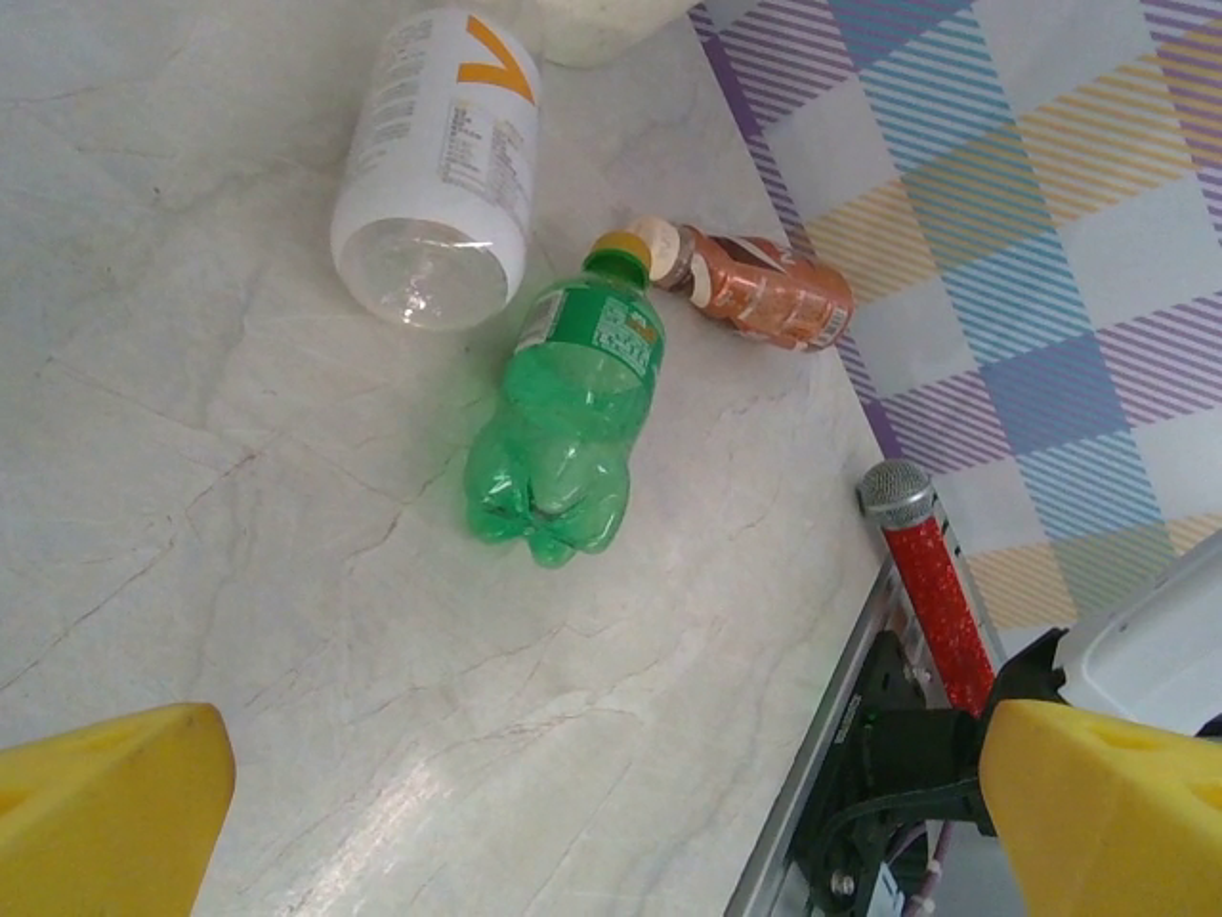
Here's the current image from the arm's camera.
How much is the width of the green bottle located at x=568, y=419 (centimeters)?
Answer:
5.9 cm
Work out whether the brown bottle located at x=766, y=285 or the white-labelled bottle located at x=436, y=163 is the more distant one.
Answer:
The brown bottle
